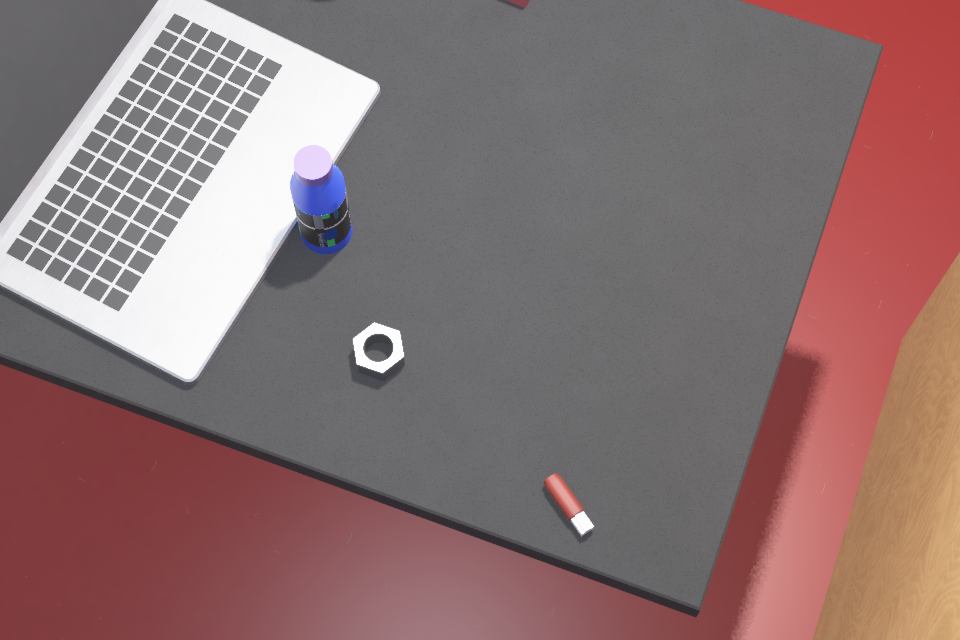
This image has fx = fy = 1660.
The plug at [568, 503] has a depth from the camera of 1.30 m.
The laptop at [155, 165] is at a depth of 1.41 m.
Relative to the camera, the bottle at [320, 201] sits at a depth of 1.31 m.
